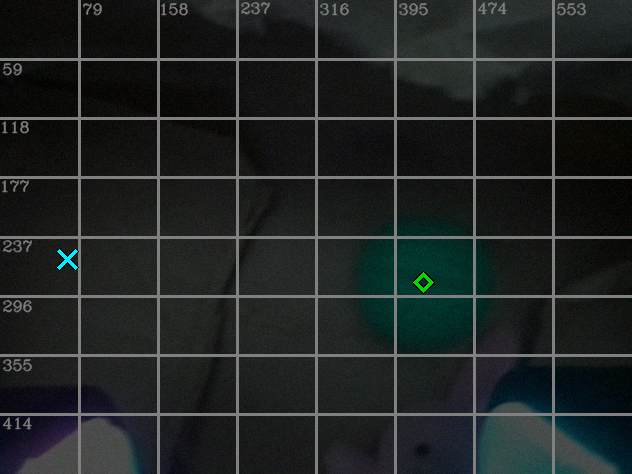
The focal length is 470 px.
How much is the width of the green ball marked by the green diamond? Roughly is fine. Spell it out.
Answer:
four centimetres
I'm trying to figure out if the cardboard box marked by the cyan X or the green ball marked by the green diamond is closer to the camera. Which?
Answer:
the green ball
